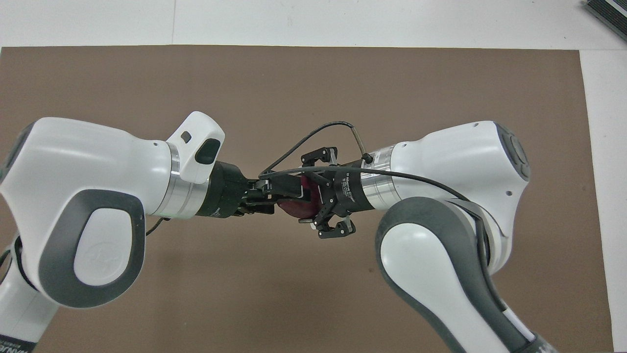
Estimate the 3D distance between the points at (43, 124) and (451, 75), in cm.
91.0
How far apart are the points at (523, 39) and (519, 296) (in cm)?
69.6
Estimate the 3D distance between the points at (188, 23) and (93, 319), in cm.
80.8
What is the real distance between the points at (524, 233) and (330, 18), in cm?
77.5
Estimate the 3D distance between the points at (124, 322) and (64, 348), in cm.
14.7
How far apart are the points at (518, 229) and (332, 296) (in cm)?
50.8
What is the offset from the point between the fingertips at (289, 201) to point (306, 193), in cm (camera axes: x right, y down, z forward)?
3.0, -1.5, -4.1
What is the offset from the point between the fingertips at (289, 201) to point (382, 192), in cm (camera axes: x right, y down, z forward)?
12.9, -2.1, -12.8
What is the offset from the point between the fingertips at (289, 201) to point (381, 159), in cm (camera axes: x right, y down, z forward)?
12.7, -6.3, -12.6
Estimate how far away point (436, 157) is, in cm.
37.5
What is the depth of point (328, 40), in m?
0.94
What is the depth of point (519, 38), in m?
0.94
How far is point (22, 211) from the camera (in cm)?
29.6
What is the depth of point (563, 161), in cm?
89.0
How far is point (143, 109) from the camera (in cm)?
89.6
